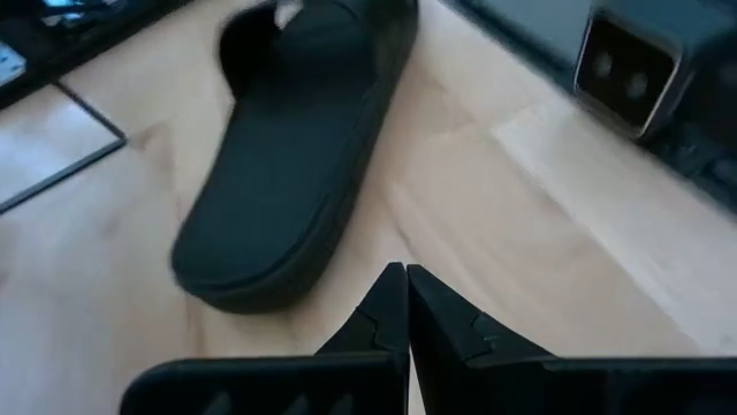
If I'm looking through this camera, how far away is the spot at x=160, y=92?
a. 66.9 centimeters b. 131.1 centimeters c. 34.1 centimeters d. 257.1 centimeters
c
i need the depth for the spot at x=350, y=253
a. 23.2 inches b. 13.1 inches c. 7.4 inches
c
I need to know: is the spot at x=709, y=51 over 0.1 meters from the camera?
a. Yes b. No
a
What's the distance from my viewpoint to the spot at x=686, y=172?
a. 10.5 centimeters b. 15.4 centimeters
b
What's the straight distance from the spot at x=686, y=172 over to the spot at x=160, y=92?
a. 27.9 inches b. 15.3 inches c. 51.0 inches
b
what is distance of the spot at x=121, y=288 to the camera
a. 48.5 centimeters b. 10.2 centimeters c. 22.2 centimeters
c
